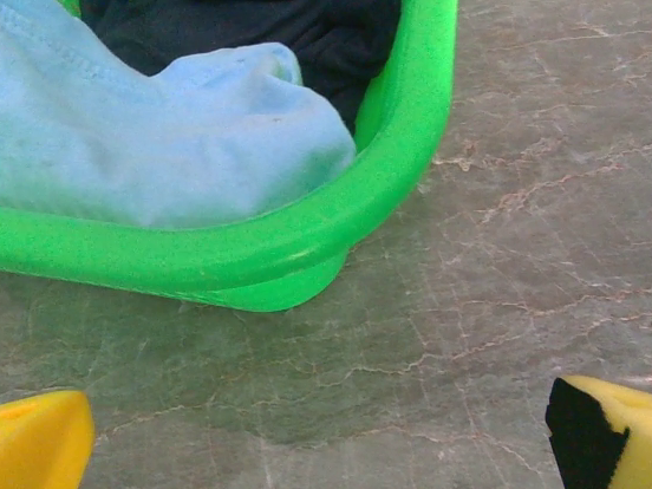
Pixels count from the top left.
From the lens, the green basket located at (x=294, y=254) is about 0.102 metres away.
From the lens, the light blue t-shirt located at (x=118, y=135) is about 0.164 metres away.
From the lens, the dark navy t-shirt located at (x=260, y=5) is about 0.274 metres away.
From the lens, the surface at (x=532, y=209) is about 0.213 metres away.
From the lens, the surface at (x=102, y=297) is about 0.211 metres away.
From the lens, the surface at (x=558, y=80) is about 0.258 metres away.
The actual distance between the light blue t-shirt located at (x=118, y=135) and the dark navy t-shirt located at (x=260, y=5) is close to 0.156 metres.
